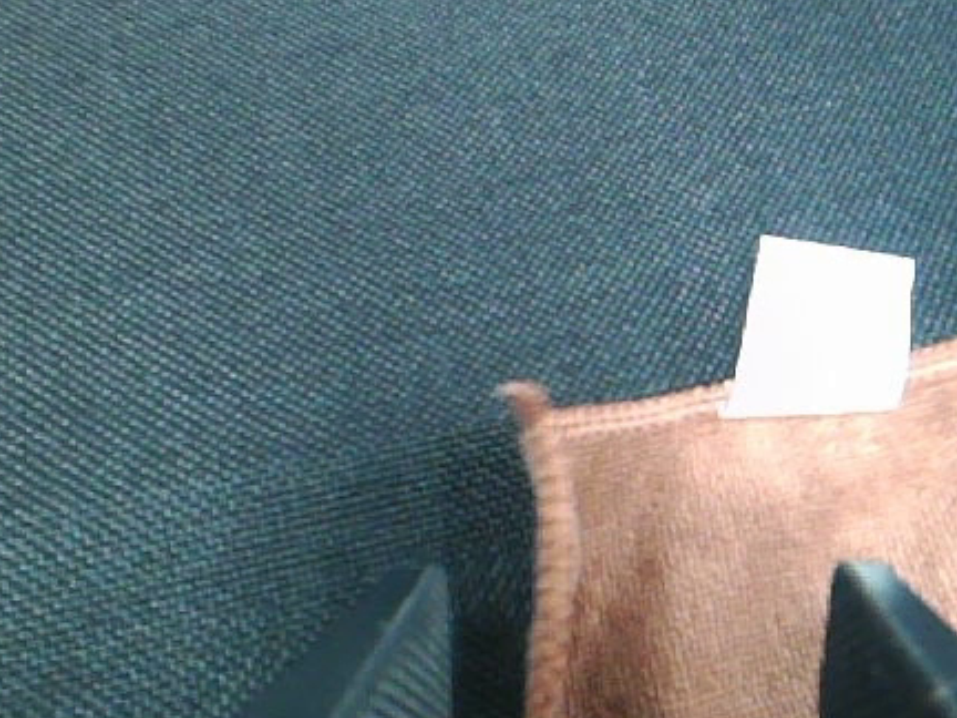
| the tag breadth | 1.1 inches |
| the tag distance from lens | 7.3 inches |
